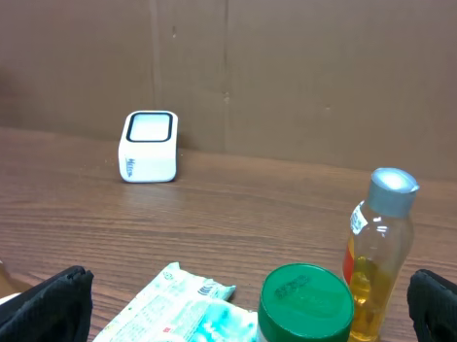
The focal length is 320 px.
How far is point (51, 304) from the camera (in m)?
0.076
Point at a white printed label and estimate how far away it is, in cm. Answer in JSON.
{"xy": [359, 222], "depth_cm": 22.9}
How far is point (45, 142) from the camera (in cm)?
65.1
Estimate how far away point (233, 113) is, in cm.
61.4
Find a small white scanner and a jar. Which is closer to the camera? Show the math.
Small white scanner: pixel (147, 149), depth ≈ 50.0 cm
Jar: pixel (306, 301), depth ≈ 20.9 cm
Comparison: 20.9 < 50.0
Closer: jar
